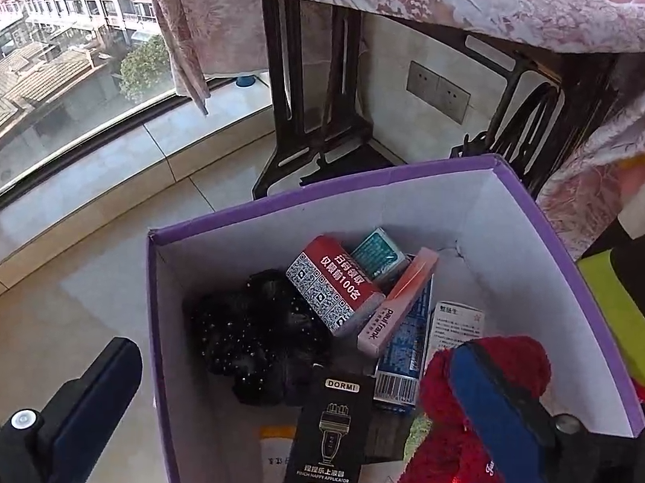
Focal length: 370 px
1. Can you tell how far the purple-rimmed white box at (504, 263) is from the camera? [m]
0.241 metres
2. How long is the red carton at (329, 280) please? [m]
0.061 metres
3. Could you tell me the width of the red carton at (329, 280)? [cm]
3.9 centimetres
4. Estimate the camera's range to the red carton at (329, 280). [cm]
22.8 centimetres
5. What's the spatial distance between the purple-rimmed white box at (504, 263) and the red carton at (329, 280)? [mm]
132 millimetres
